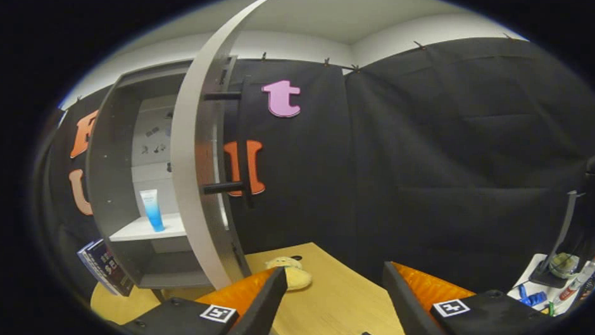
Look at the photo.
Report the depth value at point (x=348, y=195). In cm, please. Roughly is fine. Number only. 123
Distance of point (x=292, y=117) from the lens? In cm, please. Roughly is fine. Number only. 120
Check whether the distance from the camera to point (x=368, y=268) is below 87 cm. no
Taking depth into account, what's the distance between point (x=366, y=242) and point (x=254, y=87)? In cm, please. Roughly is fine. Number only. 130
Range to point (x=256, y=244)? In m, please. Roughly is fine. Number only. 1.07
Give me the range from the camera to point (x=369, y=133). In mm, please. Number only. 1240
